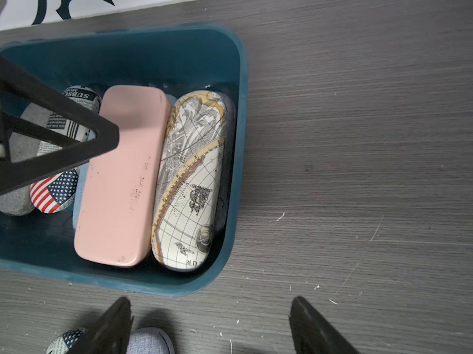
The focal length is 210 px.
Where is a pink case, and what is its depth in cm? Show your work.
Location: (112, 239)
Opposite edges: (109, 264), (135, 86)
Apparent span = √((135 − 109)² + (264 − 86)²) = 180 px
Real span ≈ 16.6 cm
Depth = focal length × real span ÷ apparent span = 210 × 16.6 ÷ 180 = 19.4 cm
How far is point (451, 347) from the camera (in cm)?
17.8
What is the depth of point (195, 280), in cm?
16.4
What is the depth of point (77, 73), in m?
0.289
